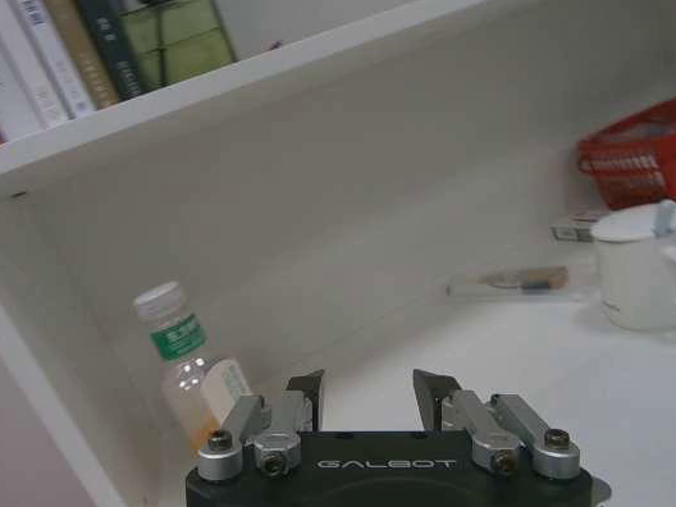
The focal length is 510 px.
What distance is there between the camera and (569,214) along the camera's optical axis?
811 millimetres

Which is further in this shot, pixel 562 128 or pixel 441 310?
pixel 562 128

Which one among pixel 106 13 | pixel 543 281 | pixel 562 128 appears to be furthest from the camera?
pixel 562 128

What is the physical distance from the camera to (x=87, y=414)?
1.396ft

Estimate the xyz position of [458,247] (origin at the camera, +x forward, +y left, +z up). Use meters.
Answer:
(0.758, -0.182, 0.009)

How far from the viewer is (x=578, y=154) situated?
81.2 centimetres

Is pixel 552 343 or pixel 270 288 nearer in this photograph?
pixel 552 343

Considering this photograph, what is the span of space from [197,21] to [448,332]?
1.403ft

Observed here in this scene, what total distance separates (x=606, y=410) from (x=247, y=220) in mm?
452

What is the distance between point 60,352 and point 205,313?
221 mm

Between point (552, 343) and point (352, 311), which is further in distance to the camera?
point (352, 311)

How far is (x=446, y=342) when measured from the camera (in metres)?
0.577

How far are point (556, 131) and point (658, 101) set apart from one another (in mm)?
224

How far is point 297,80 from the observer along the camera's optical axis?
1.664 ft

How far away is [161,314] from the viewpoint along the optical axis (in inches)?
16.35

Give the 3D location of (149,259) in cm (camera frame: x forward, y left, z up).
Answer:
(61.4, 23.0, -0.7)

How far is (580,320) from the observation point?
50.9 cm

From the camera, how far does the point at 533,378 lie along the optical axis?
44.9cm

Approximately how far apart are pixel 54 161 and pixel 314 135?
1.100ft

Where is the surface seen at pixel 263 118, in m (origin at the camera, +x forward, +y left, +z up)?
(0.640, 0.094, 0.170)

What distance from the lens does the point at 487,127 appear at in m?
0.751

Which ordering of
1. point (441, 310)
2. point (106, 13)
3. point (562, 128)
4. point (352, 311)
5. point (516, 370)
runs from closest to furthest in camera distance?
point (106, 13) → point (516, 370) → point (441, 310) → point (352, 311) → point (562, 128)

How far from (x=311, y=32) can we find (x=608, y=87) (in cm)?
50.4
